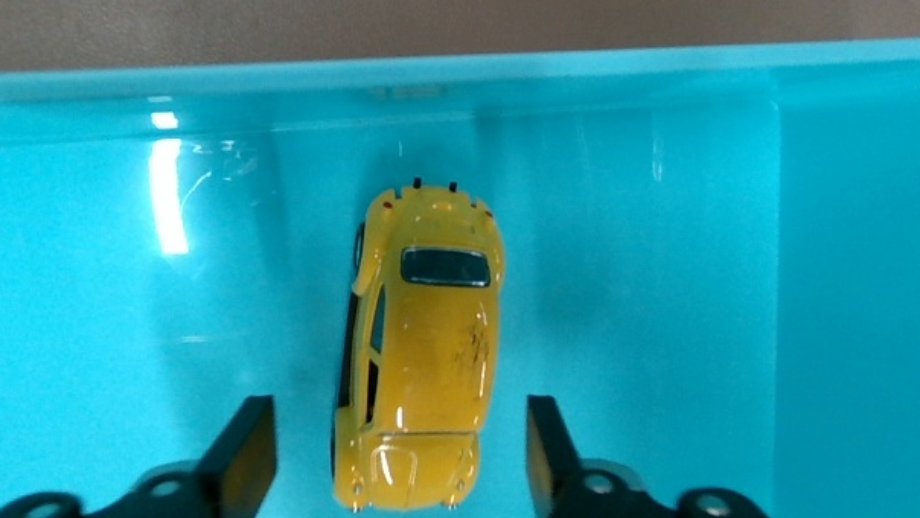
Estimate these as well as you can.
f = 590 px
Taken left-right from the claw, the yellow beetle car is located 0.3 in right.
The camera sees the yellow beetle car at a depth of 6.6 in.
